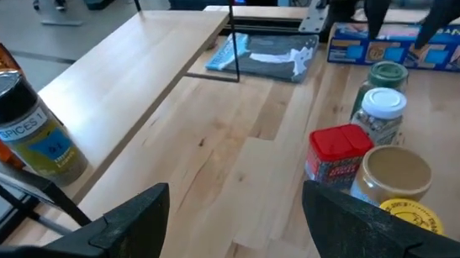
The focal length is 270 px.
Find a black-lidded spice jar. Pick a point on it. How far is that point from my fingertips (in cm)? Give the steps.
Where the fingertips would meet: pixel (233, 193), depth ≈ 11.0 cm
Black-lidded spice jar: pixel (2, 102), depth ≈ 19.3 cm
Ahead = object depth − fingertip depth = 19.3 − 11.0 = 8.3 cm
Right of the fingertips ≈ -15.7 cm
Down from the fingertips ≈ -5.0 cm
Straight-line distance = √(ahead² + right² + down²) = √(8.3² + (-15.7)² + (-5.0)²) = 18.4 cm
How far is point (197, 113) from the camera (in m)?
0.529
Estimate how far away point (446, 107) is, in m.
0.440
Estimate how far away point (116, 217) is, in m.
0.075
